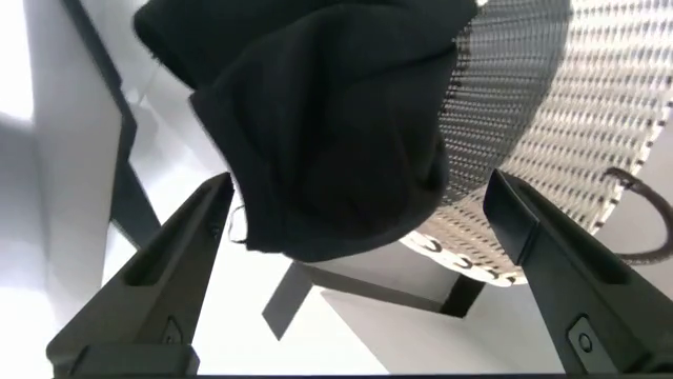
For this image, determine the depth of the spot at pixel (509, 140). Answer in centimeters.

49.4 cm

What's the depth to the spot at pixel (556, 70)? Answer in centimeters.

50.9 cm

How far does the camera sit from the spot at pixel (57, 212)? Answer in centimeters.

27.2 cm

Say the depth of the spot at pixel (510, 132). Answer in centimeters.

50.3 cm

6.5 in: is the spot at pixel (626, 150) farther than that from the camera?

Yes

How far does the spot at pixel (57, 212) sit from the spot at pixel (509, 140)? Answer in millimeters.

536 mm

